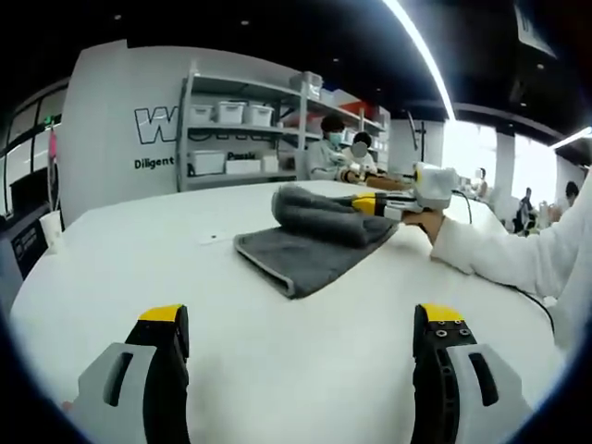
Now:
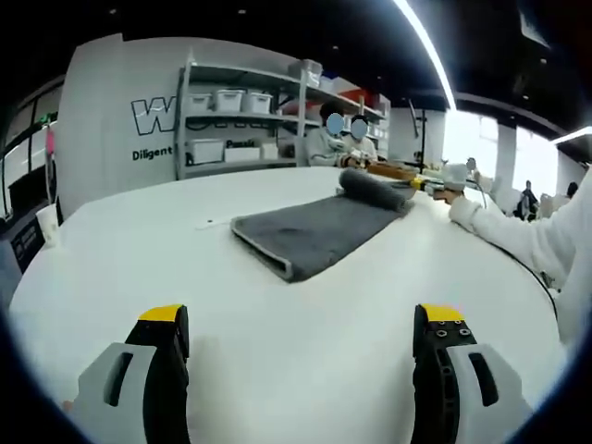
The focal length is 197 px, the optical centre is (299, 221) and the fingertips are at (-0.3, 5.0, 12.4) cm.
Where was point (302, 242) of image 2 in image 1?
[303, 260]
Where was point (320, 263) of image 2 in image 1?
[320, 280]
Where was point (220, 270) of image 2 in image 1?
[224, 287]
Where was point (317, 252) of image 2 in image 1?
[317, 270]
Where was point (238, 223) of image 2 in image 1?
[241, 241]
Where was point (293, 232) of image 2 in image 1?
[294, 250]
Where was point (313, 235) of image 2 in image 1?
[313, 252]
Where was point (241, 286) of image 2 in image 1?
[245, 302]
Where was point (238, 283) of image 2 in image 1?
[241, 300]
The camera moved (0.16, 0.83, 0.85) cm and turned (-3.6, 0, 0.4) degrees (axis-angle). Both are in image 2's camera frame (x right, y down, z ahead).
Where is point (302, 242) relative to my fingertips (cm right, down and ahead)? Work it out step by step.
Same point in image 1: (303, 260)
Lens distortion: small
Corrected for the turn = (303, 260) rotated by (3.6, 0, -0.4) degrees = (303, 247)
Parallax in y = 247 - 242 = 5 px, too small to triangulate
Estimated depth ≈ 25.5 cm
Right of the camera = (x - centre x) × depth / focal length = (302 - 299) × 25.5 / 197 = 0.4 cm
Down from the camera = (y - centre y) × depth / focal length = (242 - 221) × 25.5 / 197 = 2.7 cm
From the fingertips = (right, down, depth) - fingertips = (0.4, 2.7, 25.5) - (-0.3, 5.0, 12.4) = (0.7, -2.3, 13.1) cm
Would the fingertips close on that exact spot? no
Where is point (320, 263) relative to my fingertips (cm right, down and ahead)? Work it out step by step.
Same point in image 1: (320, 280)
Lens distortion: small
Corrected for the turn = (320, 280) rotated by (3.6, 0, -0.4) degrees = (320, 267)
Parallax in y = 267 - 263 = 4 px, too small to triangulate
Estimated depth ≈ 21.3 cm
Right of the camera = (x - centre x) × depth / focal length = (320 - 299) × 21.3 / 197 = 2.3 cm
Down from the camera = (y - centre y) × depth / focal length = (263 - 221) × 21.3 / 197 = 4.5 cm
From the fingertips = (right, down, depth) - fingertips = (2.3, 4.5, 21.3) - (-0.3, 5.0, 12.4) = (2.6, -0.5, 8.9) cm
Would the fingertips close on that exact spot? no
